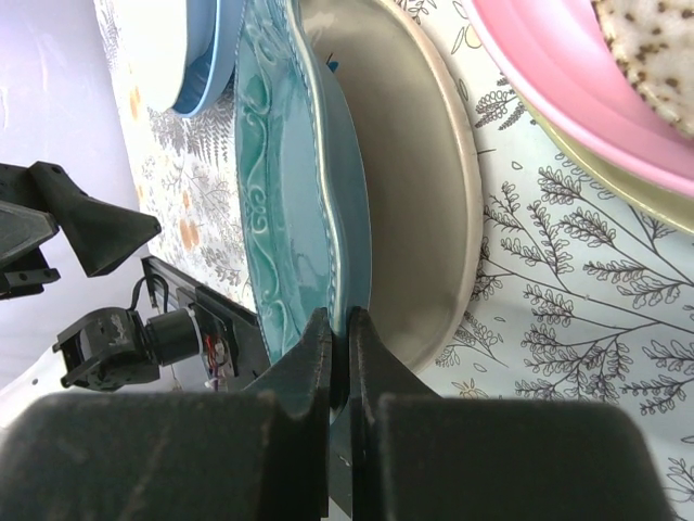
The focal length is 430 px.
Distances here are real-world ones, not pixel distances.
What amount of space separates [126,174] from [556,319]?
2.467 ft

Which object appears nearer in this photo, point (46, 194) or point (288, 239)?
point (288, 239)

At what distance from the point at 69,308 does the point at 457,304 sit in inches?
29.32

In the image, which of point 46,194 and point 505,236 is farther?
point 46,194

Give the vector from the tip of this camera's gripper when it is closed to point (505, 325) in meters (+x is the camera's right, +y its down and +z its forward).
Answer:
(0.064, 0.004, 0.019)

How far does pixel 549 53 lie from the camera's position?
0.344 ft

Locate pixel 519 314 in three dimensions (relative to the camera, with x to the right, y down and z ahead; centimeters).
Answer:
(6.6, 1.9, 16.1)

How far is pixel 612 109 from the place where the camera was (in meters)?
0.10

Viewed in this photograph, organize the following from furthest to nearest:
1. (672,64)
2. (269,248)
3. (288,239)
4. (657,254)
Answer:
(269,248), (288,239), (657,254), (672,64)

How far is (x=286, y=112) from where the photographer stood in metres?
0.21

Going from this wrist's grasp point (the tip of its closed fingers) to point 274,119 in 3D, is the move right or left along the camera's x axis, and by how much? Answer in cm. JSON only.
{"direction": "left", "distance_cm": 3.8}

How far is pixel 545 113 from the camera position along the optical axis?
97mm

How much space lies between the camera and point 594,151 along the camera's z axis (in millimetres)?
91

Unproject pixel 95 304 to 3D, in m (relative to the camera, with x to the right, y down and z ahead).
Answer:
(-0.436, 0.068, 0.733)

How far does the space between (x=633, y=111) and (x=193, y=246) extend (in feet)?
1.56

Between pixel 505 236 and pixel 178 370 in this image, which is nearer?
pixel 505 236

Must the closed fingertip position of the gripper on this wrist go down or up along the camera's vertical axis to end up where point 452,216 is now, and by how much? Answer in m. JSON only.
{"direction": "up", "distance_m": 0.038}

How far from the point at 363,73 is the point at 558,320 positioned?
5.09 inches

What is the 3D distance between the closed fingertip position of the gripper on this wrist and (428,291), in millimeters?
56

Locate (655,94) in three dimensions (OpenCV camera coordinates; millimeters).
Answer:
(61, -34, 83)

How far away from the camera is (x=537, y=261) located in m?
0.15

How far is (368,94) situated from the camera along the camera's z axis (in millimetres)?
189

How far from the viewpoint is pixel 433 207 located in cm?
17.6

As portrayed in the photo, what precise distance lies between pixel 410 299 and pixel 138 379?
0.40m

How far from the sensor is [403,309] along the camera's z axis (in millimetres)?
205

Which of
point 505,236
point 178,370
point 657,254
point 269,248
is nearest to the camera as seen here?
point 657,254
